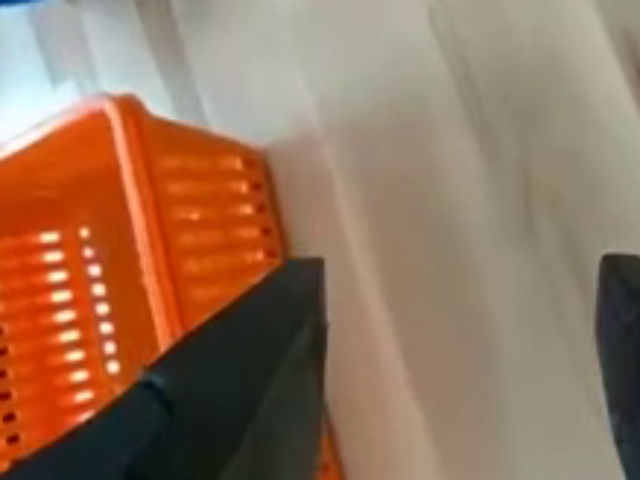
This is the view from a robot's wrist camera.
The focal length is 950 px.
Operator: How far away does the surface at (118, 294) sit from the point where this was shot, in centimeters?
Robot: Depth: 34.2 cm.
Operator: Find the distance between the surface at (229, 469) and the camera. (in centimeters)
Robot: It's roughly 6.5 cm from the lens.
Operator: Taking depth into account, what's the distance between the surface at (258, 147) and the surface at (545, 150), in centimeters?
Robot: Approximately 9.9 cm.
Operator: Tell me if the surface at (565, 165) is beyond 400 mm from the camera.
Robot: no
